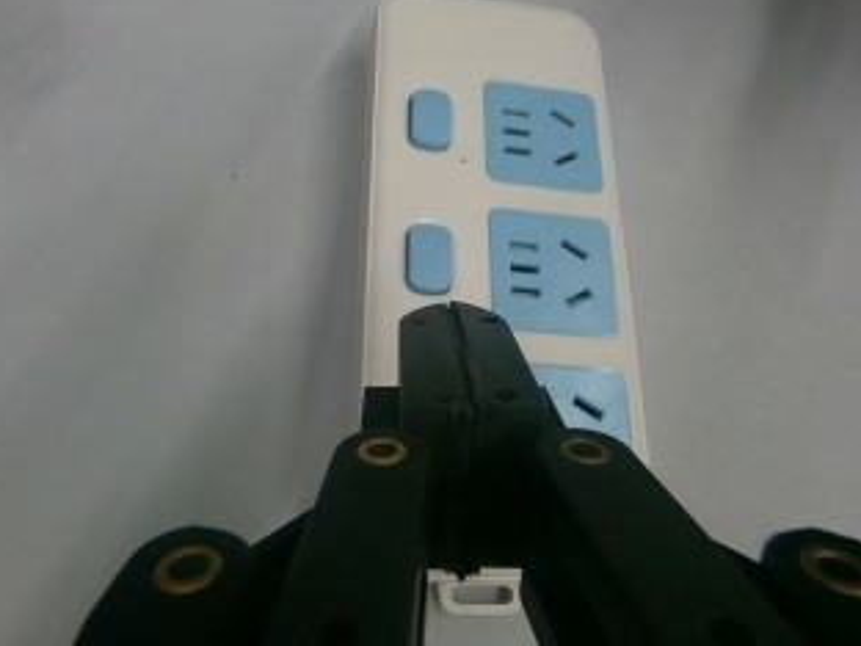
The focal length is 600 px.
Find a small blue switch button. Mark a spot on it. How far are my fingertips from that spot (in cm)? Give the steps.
Where the fingertips would meet: at (443, 354), depth ≈ 11.4 cm
Small blue switch button: at (429, 238), depth ≈ 15.3 cm
Forward = object depth - fingertip depth = 15.3 - 11.4 = 3.9 cm
Right of the fingertips ≈ 0.0 cm
Down from the fingertips ≈ -2.7 cm
Straight-line distance = √(forward² + right² + down²) = √(3.9² + 0.0² + (-2.7)²) = 4.7 cm
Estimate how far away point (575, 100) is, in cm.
17.6
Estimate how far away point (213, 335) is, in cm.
16.7
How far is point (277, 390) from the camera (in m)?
0.165
